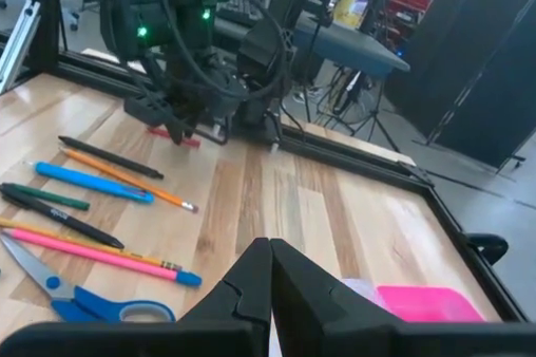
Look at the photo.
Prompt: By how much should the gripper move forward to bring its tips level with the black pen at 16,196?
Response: 0.218 metres.

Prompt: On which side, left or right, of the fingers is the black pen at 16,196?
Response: Left.

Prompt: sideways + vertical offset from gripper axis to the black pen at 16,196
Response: 0.229 metres left, then 0.068 metres down.

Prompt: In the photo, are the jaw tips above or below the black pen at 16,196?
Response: Below.

